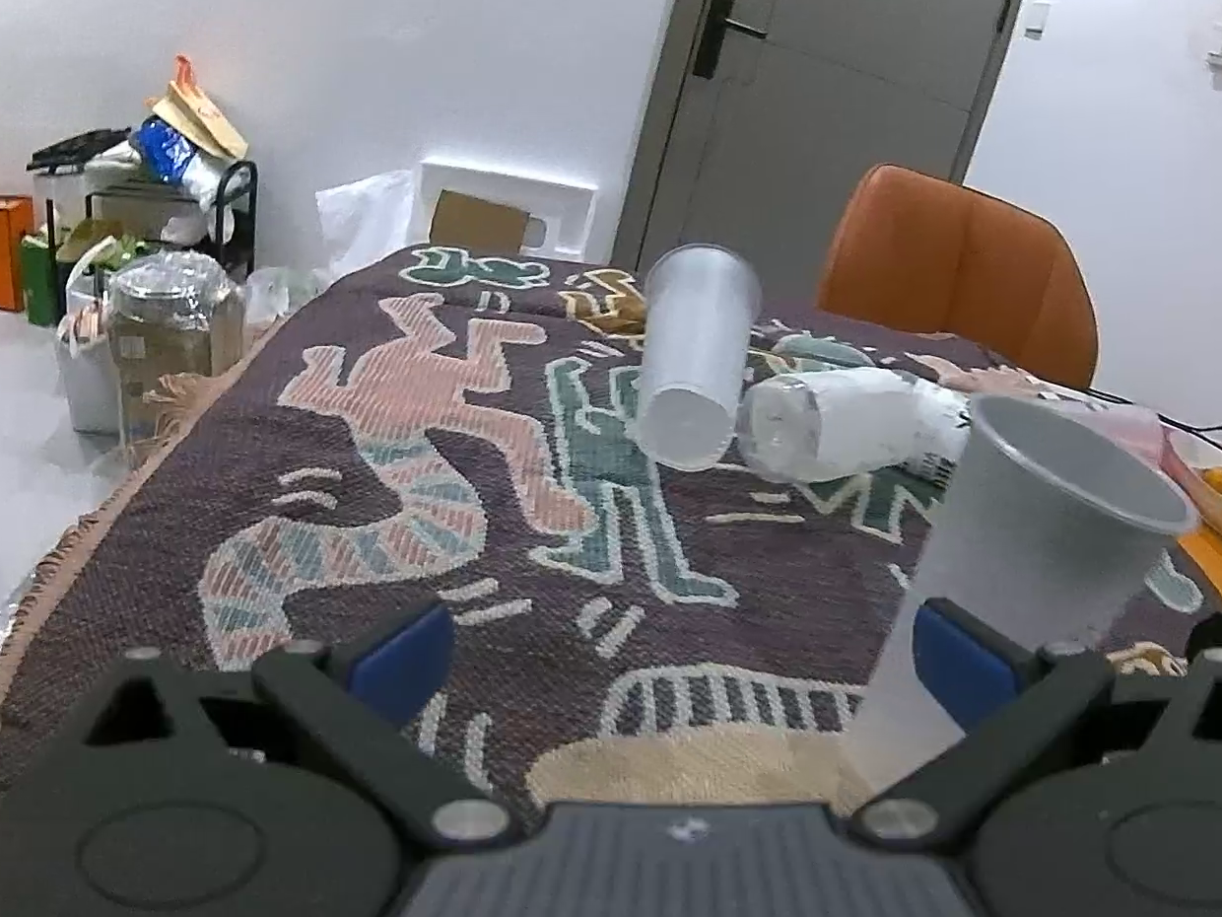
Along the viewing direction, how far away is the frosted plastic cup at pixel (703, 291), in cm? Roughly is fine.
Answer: 46 centimeters
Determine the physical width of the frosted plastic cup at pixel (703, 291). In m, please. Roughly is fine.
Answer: 0.06 meters
